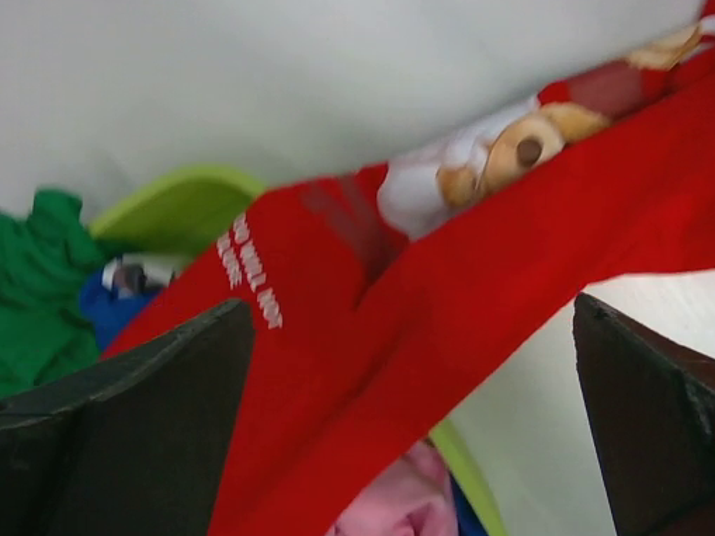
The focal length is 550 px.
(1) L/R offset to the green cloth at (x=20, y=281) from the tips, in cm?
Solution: 24.9 centimeters left
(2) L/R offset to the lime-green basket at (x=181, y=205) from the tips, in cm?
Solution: 14.8 centimeters left
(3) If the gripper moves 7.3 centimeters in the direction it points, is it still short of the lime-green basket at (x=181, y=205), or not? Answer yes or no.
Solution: yes
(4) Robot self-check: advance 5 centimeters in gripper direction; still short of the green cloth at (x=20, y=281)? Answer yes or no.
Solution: yes
